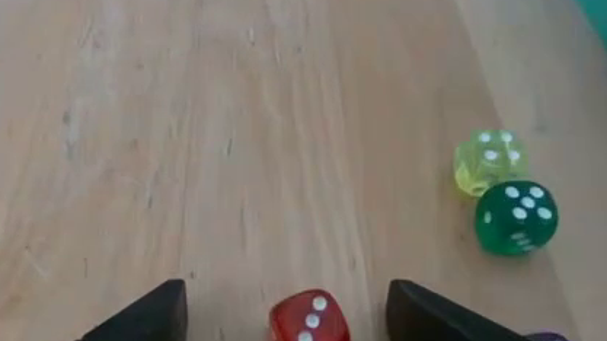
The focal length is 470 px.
Q1. What lateral offset do the fingertips have to make up to be aligned with the green die seen at x=516, y=220? Round it.
A1. Just about 2 inches right.

Q2. The gripper must shift which way to line up with the yellow die seen at x=486, y=162, left or right?
A2. Right, as far as I can tell.

Q3. In gripper-forward terms, how far away is the yellow die seen at x=486, y=162 from the tips? Round it.
A3. About 1 inch, forward only.

Q4. What up/down adjustment of the end effector, in its own frame, centers it on the yellow die seen at x=486, y=162? Round it.
A4. Looks like 1 inch up.

Q5. At what distance from the camera does the small red die seen at x=309, y=335 appear? Round it.
A5. Its depth is about 4 inches.

